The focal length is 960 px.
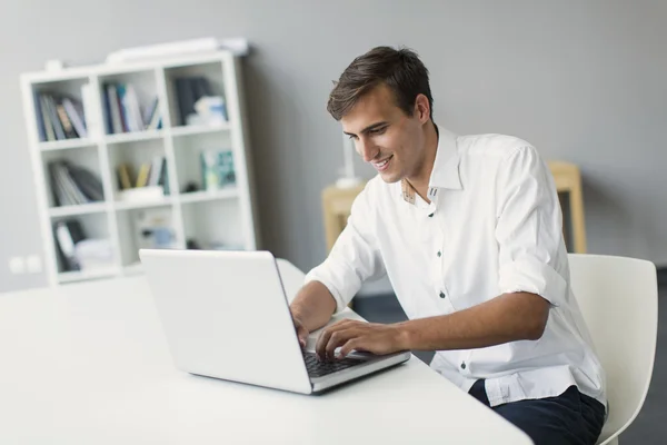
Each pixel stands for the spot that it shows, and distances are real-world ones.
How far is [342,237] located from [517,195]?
1.60 ft

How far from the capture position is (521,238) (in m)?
1.80

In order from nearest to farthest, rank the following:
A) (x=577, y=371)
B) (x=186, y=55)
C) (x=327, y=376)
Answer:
(x=327, y=376)
(x=577, y=371)
(x=186, y=55)

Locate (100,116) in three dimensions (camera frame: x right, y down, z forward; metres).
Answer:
(-1.20, -0.55, 4.93)

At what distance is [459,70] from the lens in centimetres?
523

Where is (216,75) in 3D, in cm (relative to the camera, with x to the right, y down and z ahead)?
(-63, -79, 515)

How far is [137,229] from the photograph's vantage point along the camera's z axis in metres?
5.27

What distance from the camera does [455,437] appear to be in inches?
47.8

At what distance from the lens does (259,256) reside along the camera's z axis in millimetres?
1437

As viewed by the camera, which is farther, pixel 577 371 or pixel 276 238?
pixel 276 238

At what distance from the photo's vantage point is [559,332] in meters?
1.85

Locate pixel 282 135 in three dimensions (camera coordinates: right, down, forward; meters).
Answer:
(-0.28, -0.48, 5.29)

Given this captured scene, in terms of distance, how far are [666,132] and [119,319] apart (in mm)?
3971

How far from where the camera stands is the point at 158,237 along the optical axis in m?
5.22

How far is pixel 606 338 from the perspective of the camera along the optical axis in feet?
6.50

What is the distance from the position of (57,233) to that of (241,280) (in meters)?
3.86

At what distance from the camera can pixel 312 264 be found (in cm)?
541

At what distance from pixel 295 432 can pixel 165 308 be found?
470 millimetres

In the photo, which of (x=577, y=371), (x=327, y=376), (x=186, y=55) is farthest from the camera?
(x=186, y=55)

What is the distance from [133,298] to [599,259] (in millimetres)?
1173

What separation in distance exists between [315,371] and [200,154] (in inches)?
149

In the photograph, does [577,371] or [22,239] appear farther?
[22,239]

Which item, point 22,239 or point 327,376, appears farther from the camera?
point 22,239
